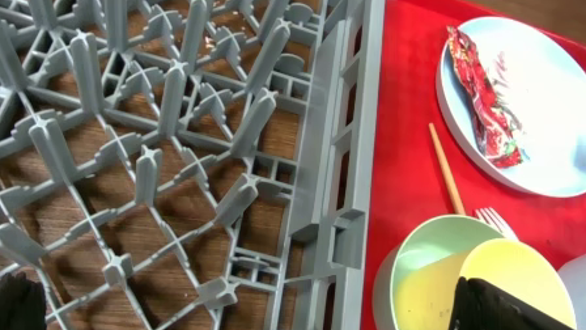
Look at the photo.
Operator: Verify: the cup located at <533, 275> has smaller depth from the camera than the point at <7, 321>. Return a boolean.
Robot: False
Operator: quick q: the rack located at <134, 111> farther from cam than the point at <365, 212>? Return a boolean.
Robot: True
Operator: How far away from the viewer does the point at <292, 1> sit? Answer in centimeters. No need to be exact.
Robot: 38 cm.
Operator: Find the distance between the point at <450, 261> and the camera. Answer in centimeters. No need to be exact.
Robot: 26 cm.
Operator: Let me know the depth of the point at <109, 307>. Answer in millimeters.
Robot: 252 mm.
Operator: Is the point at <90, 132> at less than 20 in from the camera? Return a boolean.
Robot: True
